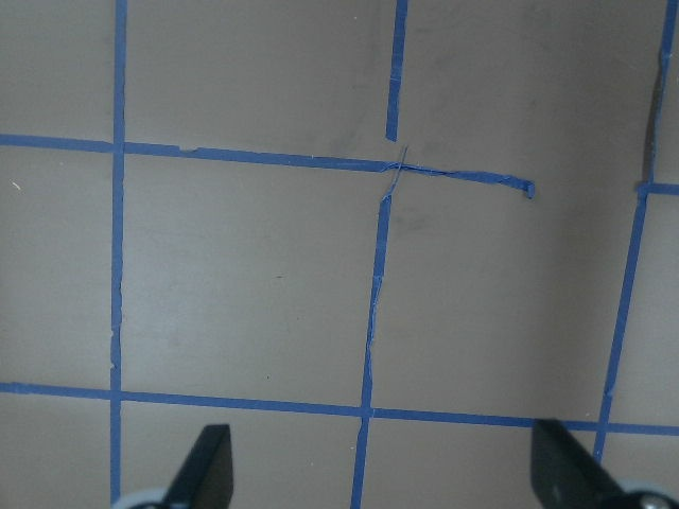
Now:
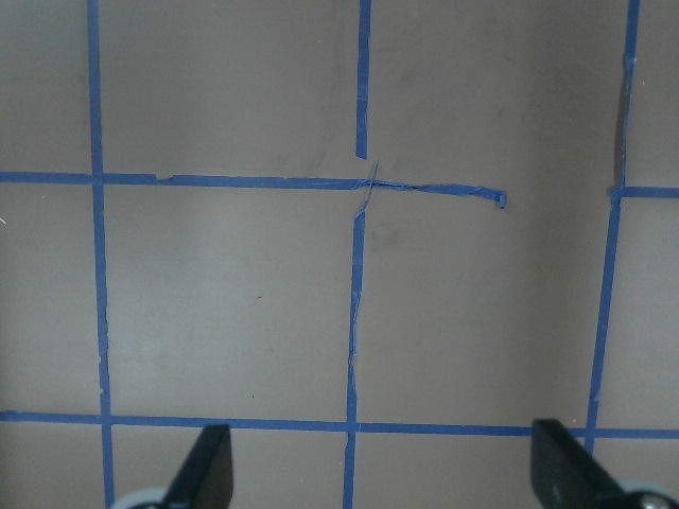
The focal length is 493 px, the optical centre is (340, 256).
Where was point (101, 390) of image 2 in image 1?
[112, 365]
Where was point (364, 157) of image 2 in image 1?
[394, 139]
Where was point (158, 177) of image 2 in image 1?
[182, 149]
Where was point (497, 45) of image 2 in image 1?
[534, 32]
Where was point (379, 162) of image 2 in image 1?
[408, 145]
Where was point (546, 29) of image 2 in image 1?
[585, 19]
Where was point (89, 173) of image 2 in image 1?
[110, 141]
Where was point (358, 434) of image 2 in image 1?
[371, 419]
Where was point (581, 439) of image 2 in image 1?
[592, 434]
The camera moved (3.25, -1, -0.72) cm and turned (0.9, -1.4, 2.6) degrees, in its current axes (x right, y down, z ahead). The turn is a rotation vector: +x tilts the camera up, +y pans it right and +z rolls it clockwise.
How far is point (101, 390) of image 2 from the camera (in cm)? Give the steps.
Match in image 1: (112, 365)
Lens distortion: small
With the camera's turn undone = (112, 365) rotated by (-0.9, 1.4, -2.6) degrees = (131, 382)
Shift in x = 131 - 101 = 30 px
Pixels from centre = 131 - 340 = -209 px
Depth = (focal length × move right - pixels from centre × move ahead) / shift = (493 × 3.25 - (-209) × (-0.72)) / 30 = (1602.25 - 150.48) / 30 = 1451.77 / 30 = 48.4 cm
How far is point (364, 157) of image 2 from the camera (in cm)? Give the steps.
Match in image 1: (394, 139)
Lens distortion: small
With the camera's turn undone = (394, 139) rotated by (-0.9, 1.4, -2.6) degrees = (401, 144)
Shift in x = 401 - 364 = 37 px
Pixels from centre = 401 - 340 = 61 px
Depth = (focal length × move right - pixels from centre × move ahead) / shift = (493 × 3.25 - 61 × (-0.72)) / 37 = (1602.25 - (-43.92)) / 37 = 1646.17 / 37 = 44.5 cm
